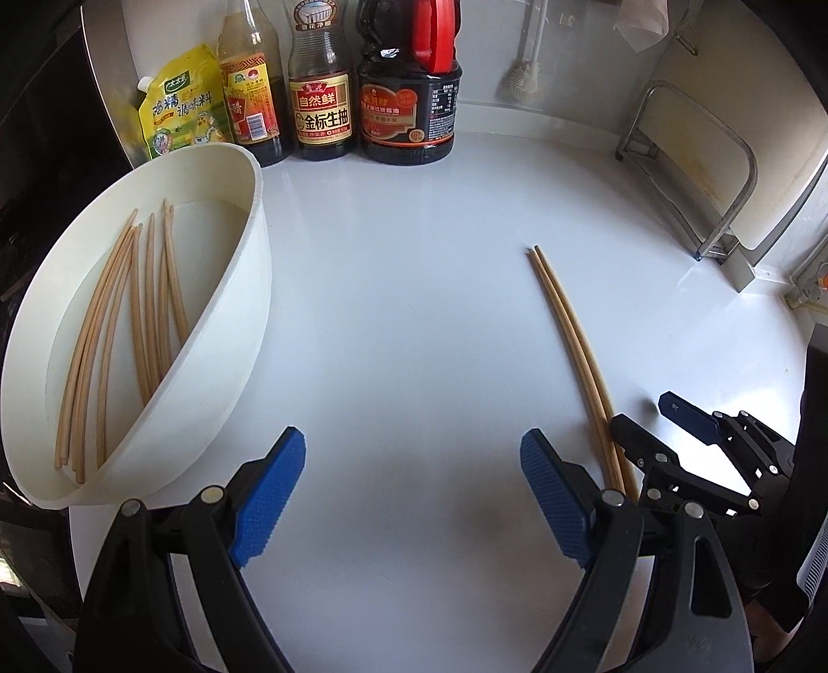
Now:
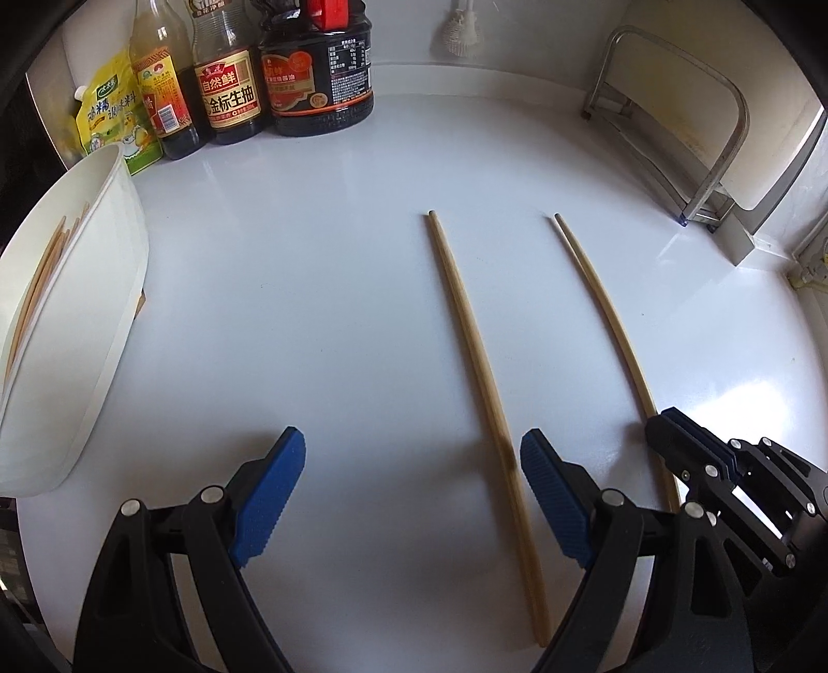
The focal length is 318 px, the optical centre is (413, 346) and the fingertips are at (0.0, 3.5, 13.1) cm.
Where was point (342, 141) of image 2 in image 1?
[424, 173]
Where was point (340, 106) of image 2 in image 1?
[431, 143]
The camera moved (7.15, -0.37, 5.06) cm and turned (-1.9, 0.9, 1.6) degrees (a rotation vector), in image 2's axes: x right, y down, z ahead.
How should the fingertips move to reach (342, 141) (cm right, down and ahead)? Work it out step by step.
Match in image 1: (424, 173)
Lens distortion: too large to triangulate
Depth ≈ 22.3 cm
Right of the camera ≈ -6.0 cm
Down from the camera ≈ -17.4 cm
From the fingertips = (right, down, depth) - fingertips = (-6.0, -17.4, 22.3) - (0.0, 3.5, 13.1) = (-6.0, -20.9, 9.2) cm
If I closed now, would that point be between the fingertips? no
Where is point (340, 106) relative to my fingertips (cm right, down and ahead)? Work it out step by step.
Match in image 1: (431, 143)
Lens distortion: too large to triangulate
Depth ≈ 21.0 cm
Right of the camera ≈ -6.2 cm
Down from the camera ≈ -20.6 cm
From the fingertips = (right, down, depth) - fingertips = (-6.2, -20.6, 21.0) - (0.0, 3.5, 13.1) = (-6.2, -24.1, 7.9) cm
If I closed now, would that point be between the fingertips? no
